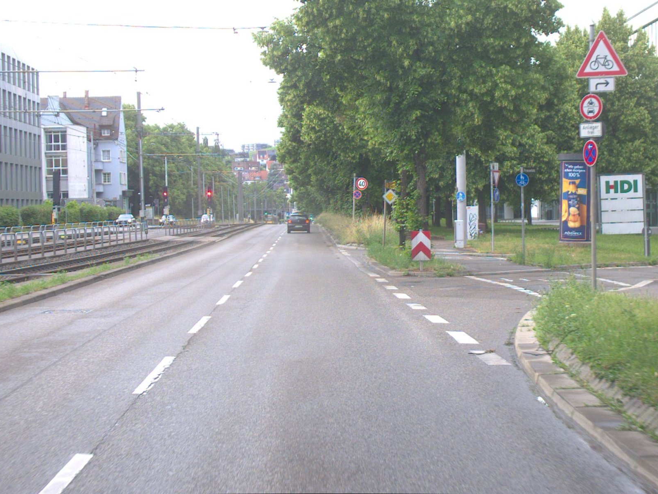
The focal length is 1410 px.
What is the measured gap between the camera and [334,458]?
9083mm

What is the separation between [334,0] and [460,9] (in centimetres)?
384

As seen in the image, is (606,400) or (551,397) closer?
(606,400)

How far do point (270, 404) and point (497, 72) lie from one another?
26.6 meters

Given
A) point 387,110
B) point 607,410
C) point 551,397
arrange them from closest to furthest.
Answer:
1. point 607,410
2. point 551,397
3. point 387,110

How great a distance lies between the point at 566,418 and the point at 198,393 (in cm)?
322

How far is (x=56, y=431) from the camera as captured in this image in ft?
33.3

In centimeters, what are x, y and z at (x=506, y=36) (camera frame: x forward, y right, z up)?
(3723, 469, 553)

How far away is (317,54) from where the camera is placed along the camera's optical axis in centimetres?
3894

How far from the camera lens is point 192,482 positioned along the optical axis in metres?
8.33

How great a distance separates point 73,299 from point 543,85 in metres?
16.7

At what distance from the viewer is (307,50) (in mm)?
38690

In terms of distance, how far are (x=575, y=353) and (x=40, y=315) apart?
10365 millimetres

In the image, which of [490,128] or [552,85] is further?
[490,128]

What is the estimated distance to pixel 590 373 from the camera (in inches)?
487

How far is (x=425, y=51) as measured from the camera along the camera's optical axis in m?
37.2

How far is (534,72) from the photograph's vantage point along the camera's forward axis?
1479 inches

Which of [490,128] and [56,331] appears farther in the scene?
[490,128]

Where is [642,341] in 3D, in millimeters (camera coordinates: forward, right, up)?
(13361, 2964, -888)

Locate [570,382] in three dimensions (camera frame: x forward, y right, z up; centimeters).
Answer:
(1230, 210, -117)

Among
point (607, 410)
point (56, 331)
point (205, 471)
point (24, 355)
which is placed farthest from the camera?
point (56, 331)

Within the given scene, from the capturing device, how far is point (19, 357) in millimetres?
15130

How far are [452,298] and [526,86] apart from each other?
12.3 m
